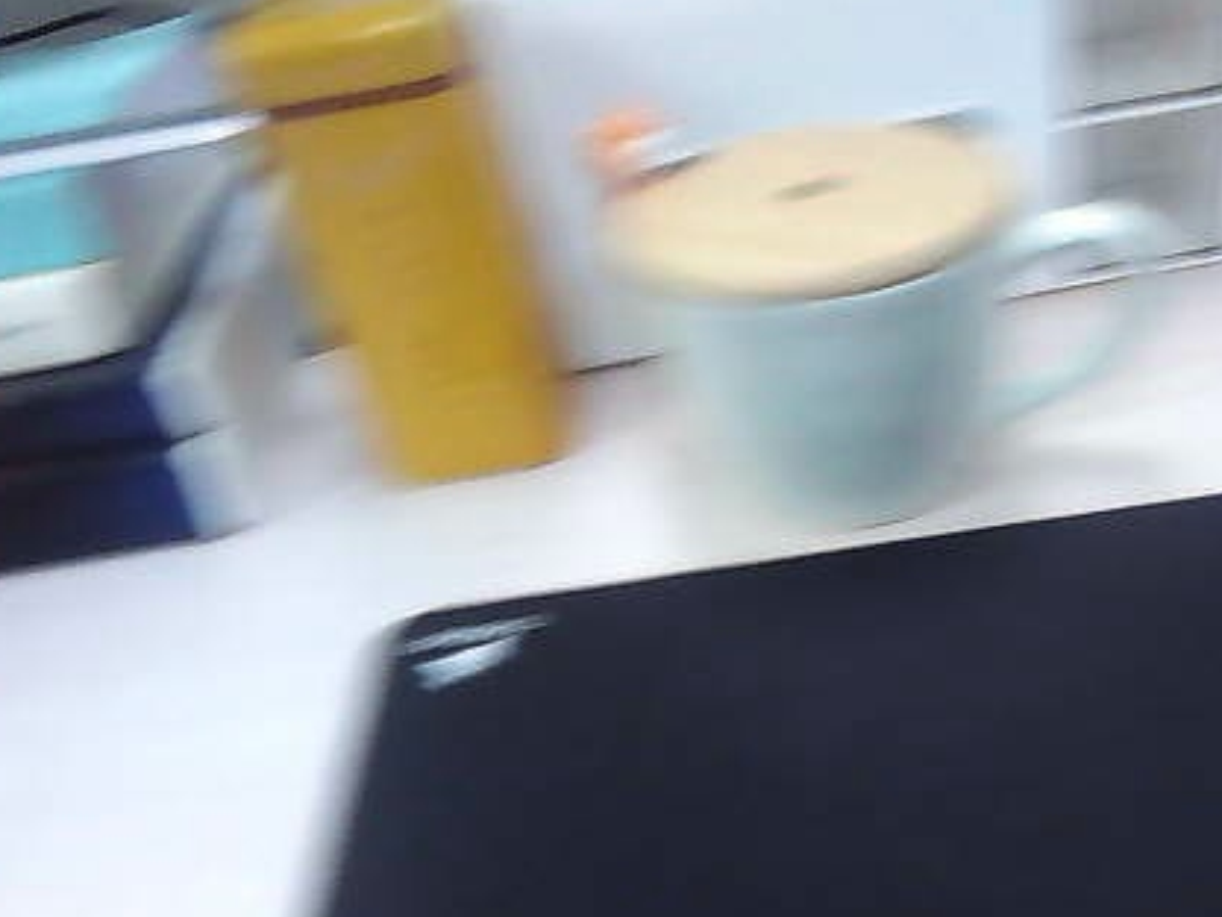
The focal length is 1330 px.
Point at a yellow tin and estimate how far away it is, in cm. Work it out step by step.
Pixel: (395, 210)
Endpoints: (298, 252), (511, 194)
Size in pixels = √((511 - 298)² + (252 - 194)²) = 221 px
Actual size ≈ 5.8 cm
Distance from the camera = focal length · actual size / size in pixels = 1330 · 5.8 / 221 = 34.9 cm
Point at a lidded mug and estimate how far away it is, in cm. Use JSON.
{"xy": [835, 315], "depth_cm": 30.1}
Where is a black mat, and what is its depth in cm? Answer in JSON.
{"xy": [1053, 871], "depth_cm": 25.0}
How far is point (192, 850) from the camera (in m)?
0.30
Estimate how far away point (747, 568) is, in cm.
33.9
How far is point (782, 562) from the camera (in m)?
0.34
